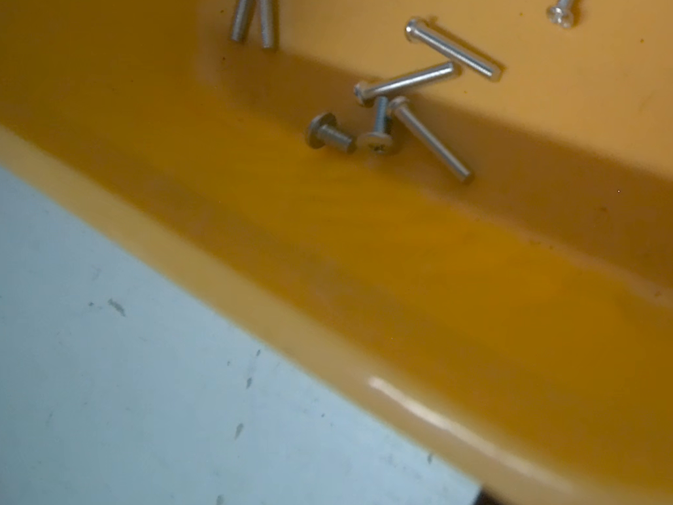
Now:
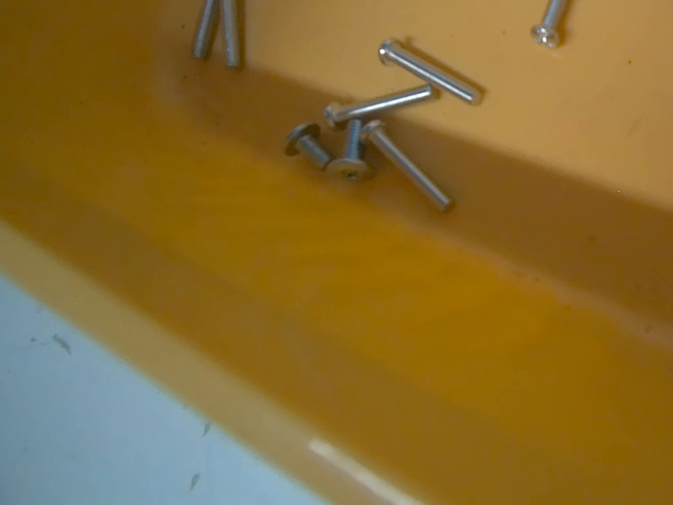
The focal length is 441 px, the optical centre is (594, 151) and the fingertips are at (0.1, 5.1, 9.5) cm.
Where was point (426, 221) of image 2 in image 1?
[448, 192]
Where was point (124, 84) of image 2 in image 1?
[171, 67]
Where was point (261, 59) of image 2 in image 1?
[293, 42]
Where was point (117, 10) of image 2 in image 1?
out of view
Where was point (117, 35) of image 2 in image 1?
[164, 22]
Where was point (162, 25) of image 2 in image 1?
[202, 11]
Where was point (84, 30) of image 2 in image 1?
[135, 17]
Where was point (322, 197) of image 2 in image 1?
[351, 170]
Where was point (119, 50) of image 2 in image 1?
[166, 36]
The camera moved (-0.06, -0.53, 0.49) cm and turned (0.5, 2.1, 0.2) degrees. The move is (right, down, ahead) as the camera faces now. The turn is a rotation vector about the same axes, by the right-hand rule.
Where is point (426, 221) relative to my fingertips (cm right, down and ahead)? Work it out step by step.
Match in image 1: (448, 192)
Lens distortion: small, but non-square pixels can throw off triangulation
Estimated depth ≈ 11.8 cm
Right of the camera ≈ -4.5 cm
Down from the camera ≈ 1.7 cm
Offset = (right, down, depth) - fingertips = (-4.5, 1.7, 11.8) - (0.1, 5.1, 9.5) = (-4.6, -3.4, 2.3) cm
Is that point where the fingertips would close? no
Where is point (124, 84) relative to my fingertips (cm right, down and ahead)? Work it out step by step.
Match in image 1: (171, 67)
Lens distortion: small, but non-square pixels can throw off triangulation
Estimated depth ≈ 13.5 cm
Right of the camera ≈ -14.5 cm
Down from the camera ≈ -1.9 cm
Offset = (right, down, depth) - fingertips = (-14.5, -1.9, 13.5) - (0.1, 5.1, 9.5) = (-14.6, -7.0, 4.0) cm
Is that point where the fingertips would close? no
